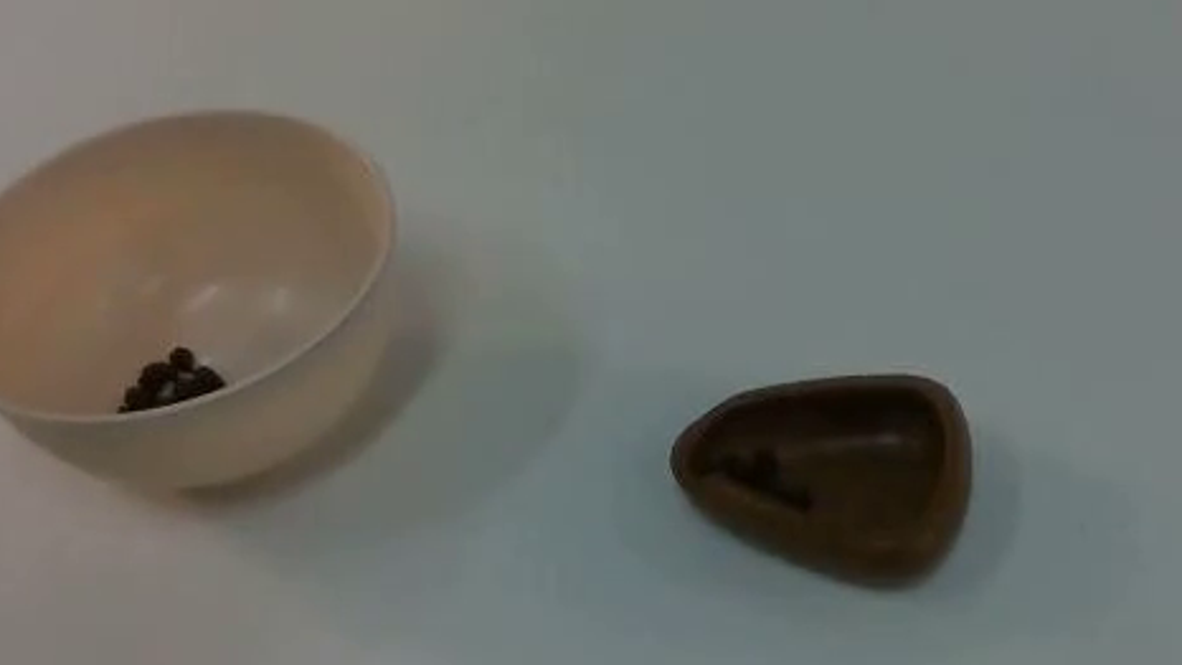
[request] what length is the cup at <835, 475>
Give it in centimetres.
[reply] 9.1
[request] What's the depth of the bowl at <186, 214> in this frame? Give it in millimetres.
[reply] 558
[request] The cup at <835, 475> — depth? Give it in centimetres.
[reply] 49.7
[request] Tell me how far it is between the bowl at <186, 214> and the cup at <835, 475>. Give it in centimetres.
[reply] 25.5
